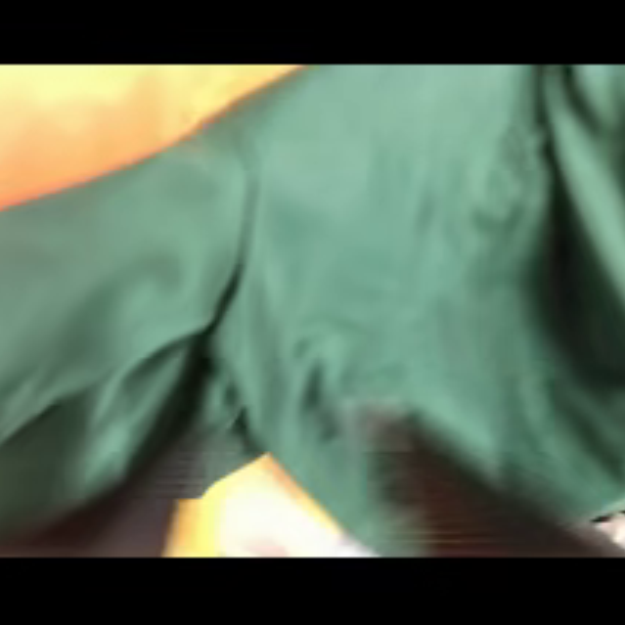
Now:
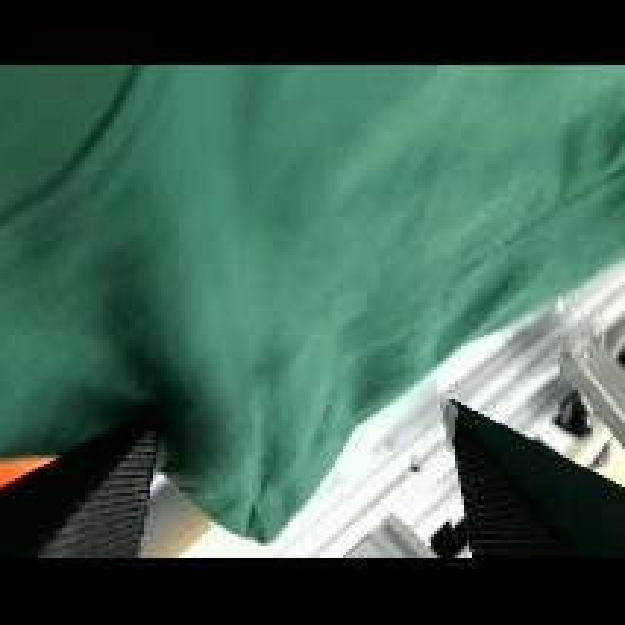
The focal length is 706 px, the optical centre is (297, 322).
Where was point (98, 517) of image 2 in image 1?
on the gripper
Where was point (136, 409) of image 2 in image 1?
moved
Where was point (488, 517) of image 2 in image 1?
on the gripper
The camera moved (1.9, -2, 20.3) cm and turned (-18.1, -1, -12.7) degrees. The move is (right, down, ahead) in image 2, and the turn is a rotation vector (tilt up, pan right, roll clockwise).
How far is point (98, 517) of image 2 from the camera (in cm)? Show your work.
Same point in image 1: it moves with the camera, so can't triangulate
Depth ≈ 11.9 cm
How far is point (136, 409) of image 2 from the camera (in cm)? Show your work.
Same point in image 1: it moved, so can't triangulate
Depth ≈ 13.4 cm
